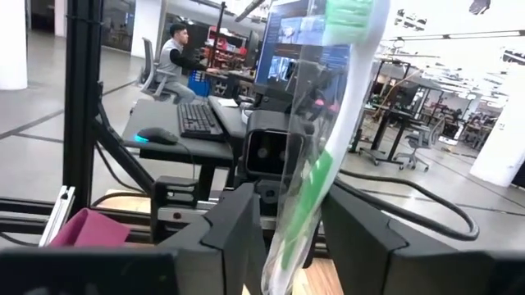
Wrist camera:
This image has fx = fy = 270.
How do I get my jaws over to the wrapped handle at (291, 233)? Need all three directions.
Answer:
right by 0.1 cm, down by 1.2 cm, back by 1.1 cm
